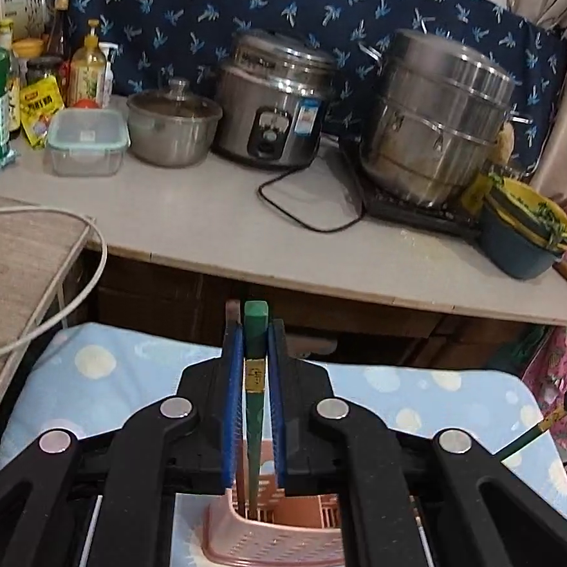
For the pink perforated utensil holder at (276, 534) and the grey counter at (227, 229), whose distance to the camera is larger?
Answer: the grey counter
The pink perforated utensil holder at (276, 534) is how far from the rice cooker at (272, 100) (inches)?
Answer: 27.0 in
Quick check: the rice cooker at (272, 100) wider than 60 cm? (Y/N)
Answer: N
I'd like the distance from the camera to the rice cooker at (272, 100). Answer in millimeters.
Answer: 722 mm
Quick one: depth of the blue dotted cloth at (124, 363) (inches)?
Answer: 16.1 in
